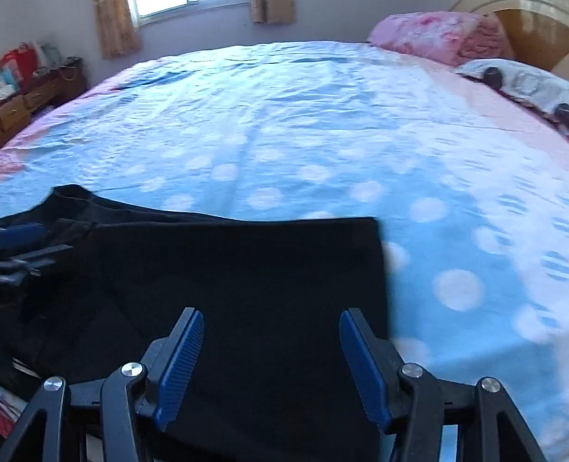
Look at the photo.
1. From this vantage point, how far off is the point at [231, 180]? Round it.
28cm.
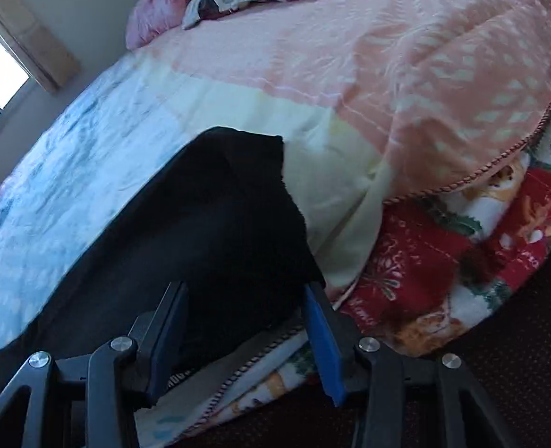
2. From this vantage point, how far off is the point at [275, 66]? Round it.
23cm.
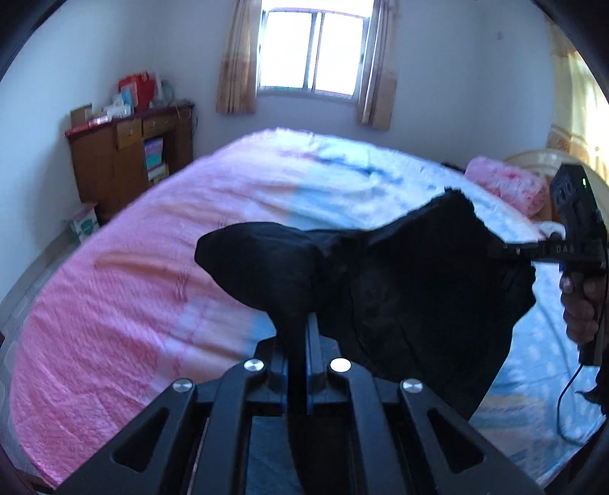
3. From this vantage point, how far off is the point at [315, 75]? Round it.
168cm.
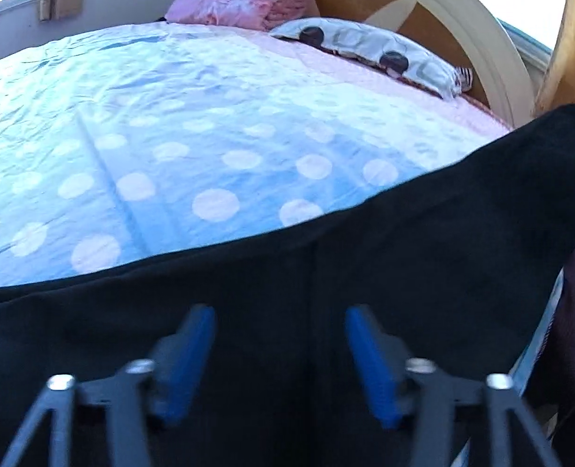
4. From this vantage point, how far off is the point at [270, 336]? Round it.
13cm.
